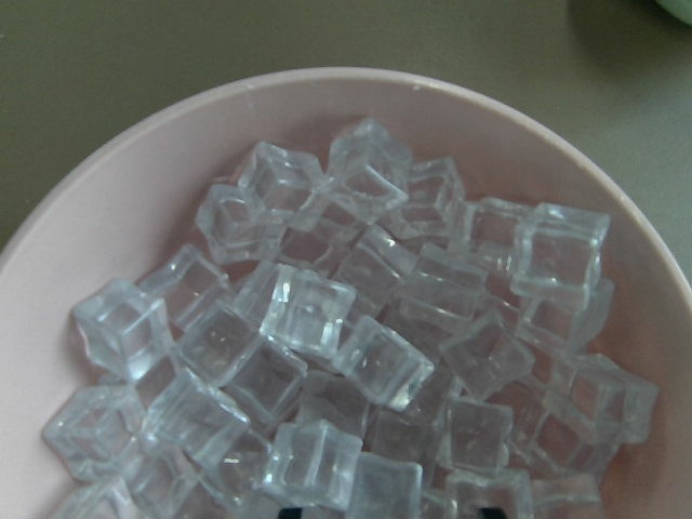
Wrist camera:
[request] please estimate depth for the point at 498,183
Use mm. Format: JSON
[reply] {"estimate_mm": 161}
[request] How far back from the lens is the point at 503,125? Use mm. Format: JSON
[reply] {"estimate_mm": 145}
[request] From the camera, how far is the point at 477,65? Use mm. Format: JSON
[reply] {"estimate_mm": 255}
[request] Estimate the true distance between the point at 498,183 and the point at 5,28. Use mm. Format: JSON
[reply] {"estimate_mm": 246}
[request] The point at 225,430 — depth? Use mm. Format: JSON
[reply] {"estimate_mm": 163}
[request] In the actual world, the point at 469,190 is how far from the point at 225,430? Use mm. Format: JSON
[reply] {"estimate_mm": 112}
[request] The point at 5,28 — depth? Use mm. Format: JSON
[reply] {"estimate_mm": 242}
[request] In this picture, how far from the camera is the point at 418,194? Use mm. Format: JSON
[reply] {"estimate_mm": 162}
